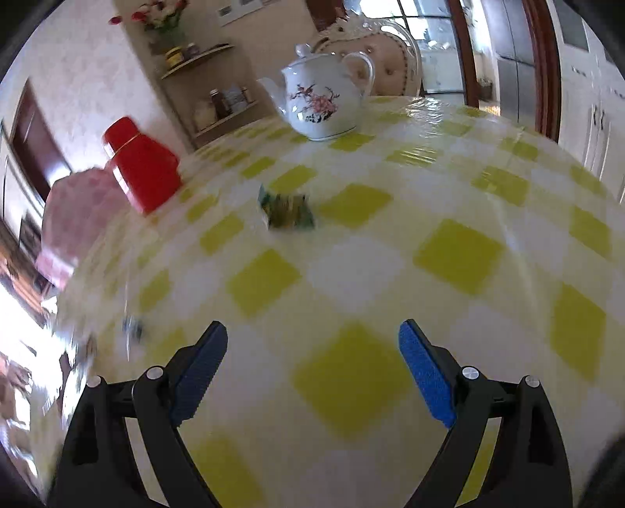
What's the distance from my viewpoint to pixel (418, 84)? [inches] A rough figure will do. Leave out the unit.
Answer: 30
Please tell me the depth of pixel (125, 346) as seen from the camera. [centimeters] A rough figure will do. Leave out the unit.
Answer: 19
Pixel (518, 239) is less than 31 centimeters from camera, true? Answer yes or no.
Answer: Yes.
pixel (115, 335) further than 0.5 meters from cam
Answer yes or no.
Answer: No.
